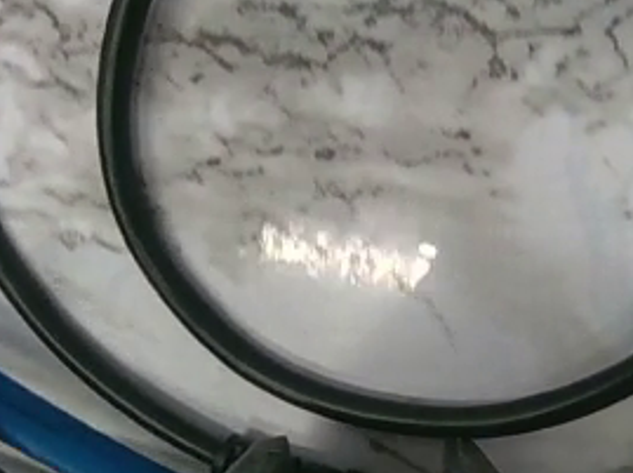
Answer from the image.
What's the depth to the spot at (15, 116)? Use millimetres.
165
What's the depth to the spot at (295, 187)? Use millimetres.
147
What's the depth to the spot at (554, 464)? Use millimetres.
141
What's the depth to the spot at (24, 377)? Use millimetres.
179
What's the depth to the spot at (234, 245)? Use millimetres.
154
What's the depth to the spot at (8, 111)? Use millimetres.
165
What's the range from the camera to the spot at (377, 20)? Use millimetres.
136
